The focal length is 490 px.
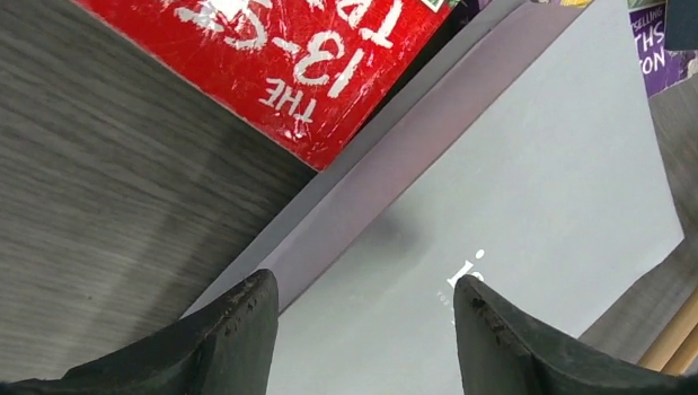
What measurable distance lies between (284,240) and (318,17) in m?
0.073

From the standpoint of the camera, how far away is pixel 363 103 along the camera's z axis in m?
0.162

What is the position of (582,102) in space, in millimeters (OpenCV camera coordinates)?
(81, -33, 165)

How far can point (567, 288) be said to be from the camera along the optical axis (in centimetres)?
21.3

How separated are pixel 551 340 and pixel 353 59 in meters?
0.103

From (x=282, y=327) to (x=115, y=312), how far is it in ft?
0.195

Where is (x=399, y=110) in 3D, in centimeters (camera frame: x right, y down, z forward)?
(1.8, -3.1, 17.5)

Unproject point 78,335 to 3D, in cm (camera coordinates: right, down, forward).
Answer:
(-8.9, 4.6, 16.2)

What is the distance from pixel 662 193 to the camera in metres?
0.214

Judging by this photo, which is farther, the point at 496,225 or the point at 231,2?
the point at 496,225

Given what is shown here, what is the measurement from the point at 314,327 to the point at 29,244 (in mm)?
88

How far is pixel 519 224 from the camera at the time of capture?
179 millimetres

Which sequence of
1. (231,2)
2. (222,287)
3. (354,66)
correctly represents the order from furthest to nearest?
1. (222,287)
2. (354,66)
3. (231,2)

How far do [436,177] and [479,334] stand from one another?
0.195 ft

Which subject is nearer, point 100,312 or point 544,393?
point 544,393

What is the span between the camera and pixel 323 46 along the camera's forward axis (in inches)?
5.85

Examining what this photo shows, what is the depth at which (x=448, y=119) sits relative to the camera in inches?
6.21

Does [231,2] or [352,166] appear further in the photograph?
[352,166]

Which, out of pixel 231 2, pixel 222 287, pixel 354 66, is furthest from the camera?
pixel 222 287

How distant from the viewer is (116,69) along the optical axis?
5.66 inches

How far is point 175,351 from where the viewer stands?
0.273 feet

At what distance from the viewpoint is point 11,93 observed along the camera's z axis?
133 millimetres

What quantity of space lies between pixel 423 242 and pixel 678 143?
278 mm
